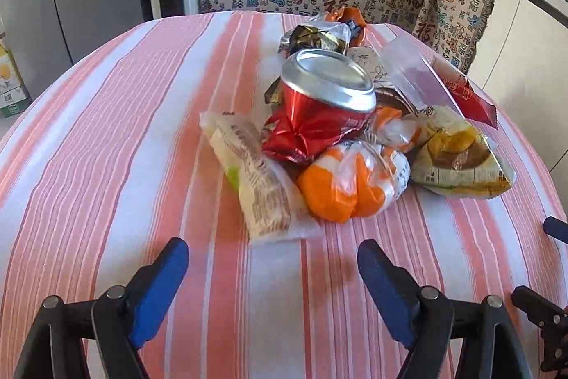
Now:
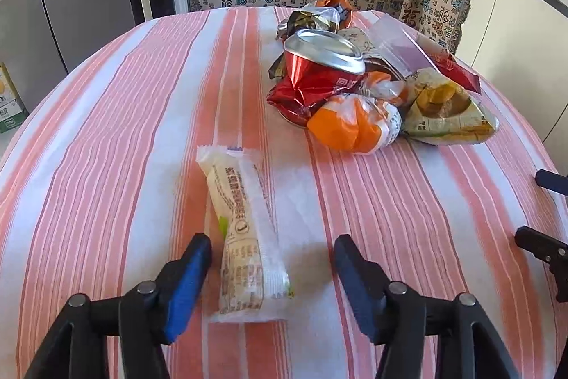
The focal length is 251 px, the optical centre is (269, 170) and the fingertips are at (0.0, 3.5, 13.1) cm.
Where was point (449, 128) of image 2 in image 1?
[461, 181]
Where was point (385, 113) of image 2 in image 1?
[392, 167]
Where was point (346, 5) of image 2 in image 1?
[360, 21]
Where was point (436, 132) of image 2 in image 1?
[446, 185]
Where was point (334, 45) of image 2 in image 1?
[340, 72]
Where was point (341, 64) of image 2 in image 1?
[345, 101]
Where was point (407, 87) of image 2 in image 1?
[419, 127]
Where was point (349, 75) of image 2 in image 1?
[355, 114]
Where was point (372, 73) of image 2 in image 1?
[381, 111]
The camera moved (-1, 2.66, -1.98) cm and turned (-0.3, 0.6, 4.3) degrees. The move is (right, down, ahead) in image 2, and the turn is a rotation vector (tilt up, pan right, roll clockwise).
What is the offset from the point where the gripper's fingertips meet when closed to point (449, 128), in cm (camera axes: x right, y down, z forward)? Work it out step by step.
Match in image 1: (461, 181)
Lens distortion: too large to triangulate
Estimated depth ≈ 14.5 cm
Right of the camera ≈ 12.9 cm
Down from the camera ≈ -3.1 cm
From the fingertips = (right, down, depth) − fingertips = (12.9, -3.1, 14.5) − (0.0, 3.5, 13.1) = (12.9, -6.6, 1.4) cm
Between the fingers? no
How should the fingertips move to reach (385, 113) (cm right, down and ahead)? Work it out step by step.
Match in image 1: (392, 167)
Lens distortion: too large to triangulate
Estimated depth ≈ 15.1 cm
Right of the camera ≈ 7.7 cm
Down from the camera ≈ -3.8 cm
From the fingertips = (right, down, depth) − fingertips = (7.7, -3.8, 15.1) − (0.0, 3.5, 13.1) = (7.7, -7.3, 2.0) cm
Between the fingers? no
